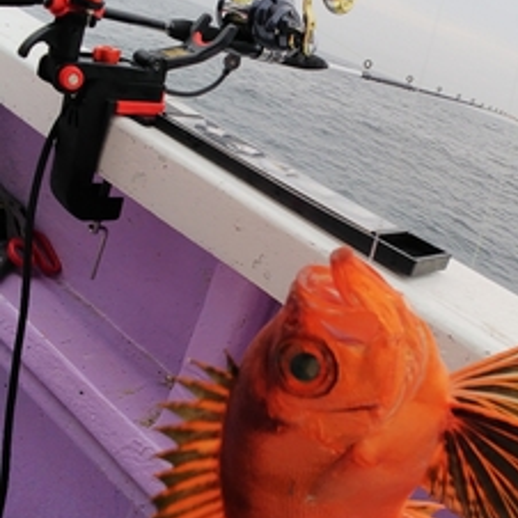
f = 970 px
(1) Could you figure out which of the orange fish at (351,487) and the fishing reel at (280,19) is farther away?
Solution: The fishing reel, I'd say.
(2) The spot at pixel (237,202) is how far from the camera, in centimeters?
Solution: I'd estimate 87.9 cm.
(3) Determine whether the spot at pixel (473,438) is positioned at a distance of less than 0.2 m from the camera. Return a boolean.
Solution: False
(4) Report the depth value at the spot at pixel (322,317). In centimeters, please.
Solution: Estimated at 39.2 cm.
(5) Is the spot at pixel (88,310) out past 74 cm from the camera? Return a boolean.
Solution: True
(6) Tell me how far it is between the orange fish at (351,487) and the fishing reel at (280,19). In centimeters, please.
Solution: ~66.2 cm
